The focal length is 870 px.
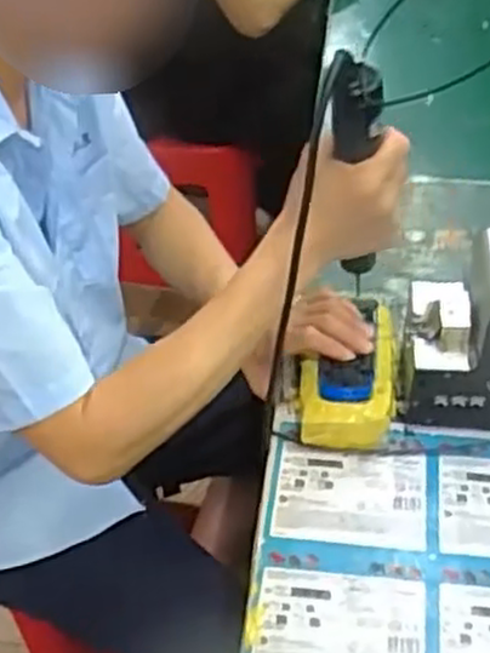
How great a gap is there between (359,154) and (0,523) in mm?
509

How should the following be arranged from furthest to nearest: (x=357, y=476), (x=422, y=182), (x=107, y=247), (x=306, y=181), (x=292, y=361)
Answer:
(x=422, y=182) → (x=107, y=247) → (x=292, y=361) → (x=357, y=476) → (x=306, y=181)

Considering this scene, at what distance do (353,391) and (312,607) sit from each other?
20.0cm

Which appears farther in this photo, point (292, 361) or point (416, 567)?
point (292, 361)

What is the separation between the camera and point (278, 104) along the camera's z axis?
1.761m

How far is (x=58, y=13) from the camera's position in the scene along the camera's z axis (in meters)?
0.755

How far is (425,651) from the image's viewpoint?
0.639 metres

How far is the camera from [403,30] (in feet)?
4.515

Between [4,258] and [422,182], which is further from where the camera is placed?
[422,182]

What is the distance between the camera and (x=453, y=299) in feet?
2.595

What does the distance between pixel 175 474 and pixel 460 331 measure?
48.9 cm

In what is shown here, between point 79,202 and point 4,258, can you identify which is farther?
point 79,202

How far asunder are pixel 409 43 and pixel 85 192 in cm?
65.9

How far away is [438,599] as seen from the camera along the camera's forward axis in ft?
2.211

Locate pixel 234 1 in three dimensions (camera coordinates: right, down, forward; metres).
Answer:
(-0.014, -0.489, 1.400)

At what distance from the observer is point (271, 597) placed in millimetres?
679

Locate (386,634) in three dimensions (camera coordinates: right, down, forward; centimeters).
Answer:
(11.0, 23.9, 65.0)

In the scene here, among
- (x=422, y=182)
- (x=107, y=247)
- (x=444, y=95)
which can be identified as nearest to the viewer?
(x=107, y=247)

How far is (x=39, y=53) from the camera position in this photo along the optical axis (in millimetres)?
782

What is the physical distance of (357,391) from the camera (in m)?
0.774

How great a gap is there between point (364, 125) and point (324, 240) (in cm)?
9.6

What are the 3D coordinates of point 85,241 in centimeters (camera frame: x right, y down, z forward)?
(-16.8, -8.8, 94.9)

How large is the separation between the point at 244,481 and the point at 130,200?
409mm
